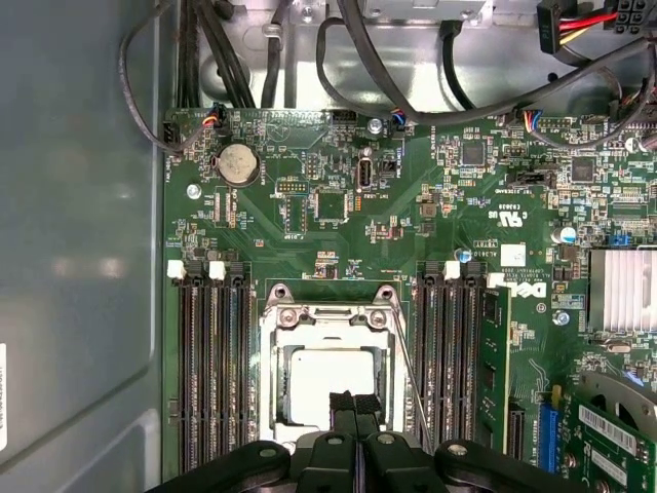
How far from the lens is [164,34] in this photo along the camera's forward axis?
0.697 feet

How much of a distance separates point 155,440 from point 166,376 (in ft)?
0.114

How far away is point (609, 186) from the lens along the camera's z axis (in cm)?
21.2

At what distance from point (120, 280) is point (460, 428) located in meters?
0.183

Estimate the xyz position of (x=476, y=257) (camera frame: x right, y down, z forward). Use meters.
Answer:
(0.078, 0.003, 0.213)

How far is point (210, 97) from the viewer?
23.0cm

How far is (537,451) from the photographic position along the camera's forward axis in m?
0.215

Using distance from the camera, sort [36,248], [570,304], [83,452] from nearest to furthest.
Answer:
[36,248]
[83,452]
[570,304]

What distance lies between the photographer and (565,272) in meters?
0.212

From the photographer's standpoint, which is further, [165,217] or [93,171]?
[165,217]

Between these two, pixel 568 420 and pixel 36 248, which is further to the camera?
pixel 568 420

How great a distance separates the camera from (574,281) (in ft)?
0.701

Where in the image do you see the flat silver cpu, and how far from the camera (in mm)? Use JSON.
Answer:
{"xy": [327, 382], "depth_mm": 207}

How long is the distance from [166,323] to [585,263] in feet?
0.734

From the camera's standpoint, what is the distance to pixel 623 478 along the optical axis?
0.158m

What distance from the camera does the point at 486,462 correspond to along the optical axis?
98 millimetres

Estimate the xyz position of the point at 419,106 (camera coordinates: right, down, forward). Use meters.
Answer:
(0.051, -0.081, 0.225)

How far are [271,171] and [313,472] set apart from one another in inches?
6.14
